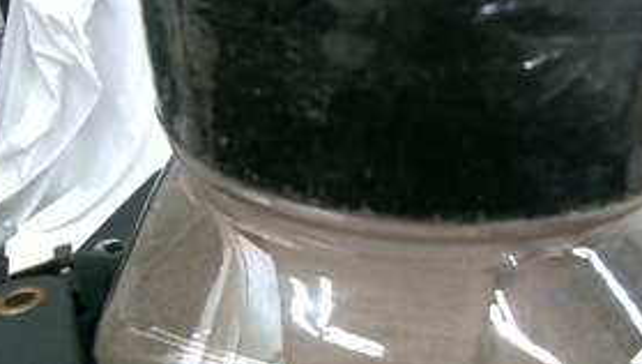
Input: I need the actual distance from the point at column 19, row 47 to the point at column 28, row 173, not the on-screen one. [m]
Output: Somewhere around 0.400 m.
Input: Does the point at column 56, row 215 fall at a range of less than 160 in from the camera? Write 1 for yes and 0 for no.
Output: 1
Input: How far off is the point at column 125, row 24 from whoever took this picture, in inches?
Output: Somewhere near 66.2 in.
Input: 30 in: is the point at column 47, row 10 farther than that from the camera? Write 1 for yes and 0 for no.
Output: 1
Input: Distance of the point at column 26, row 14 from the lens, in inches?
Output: Looks like 58.4 in.
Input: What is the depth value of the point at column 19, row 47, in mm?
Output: It's roughly 1512 mm from the lens.
